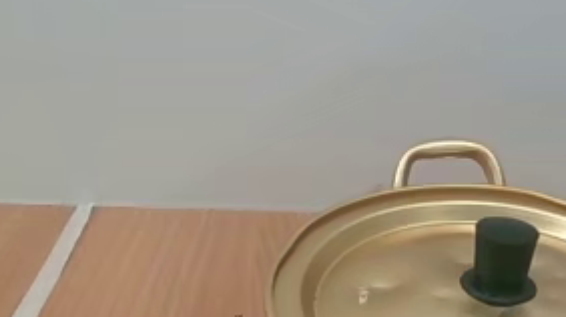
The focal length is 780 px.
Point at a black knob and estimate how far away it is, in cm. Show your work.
Position in the image: (498, 281)
Edges: (497, 306), (503, 218)
Span in pixels = √((503 - 497)² + (306 - 218)²) = 88 px
Physical span ≈ 3.2 cm
Distance from the camera = focal length · physical span / span in pixels = 780 · 3.2 / 88 = 28.4 cm
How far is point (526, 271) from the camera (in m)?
0.276
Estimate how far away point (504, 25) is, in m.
0.436
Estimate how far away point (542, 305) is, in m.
0.277
